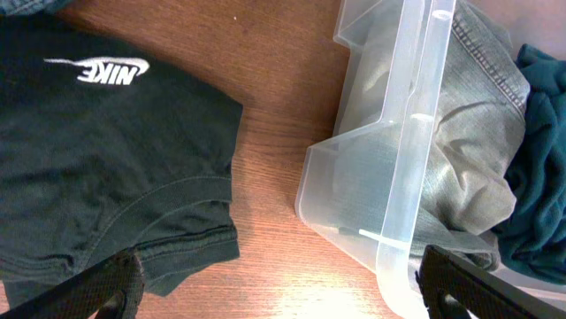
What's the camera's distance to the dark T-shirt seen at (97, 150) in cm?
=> 17.0 centimeters
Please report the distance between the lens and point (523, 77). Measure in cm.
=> 27.1 centimeters
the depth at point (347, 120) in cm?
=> 26.1 centimeters
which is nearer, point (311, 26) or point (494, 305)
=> point (494, 305)
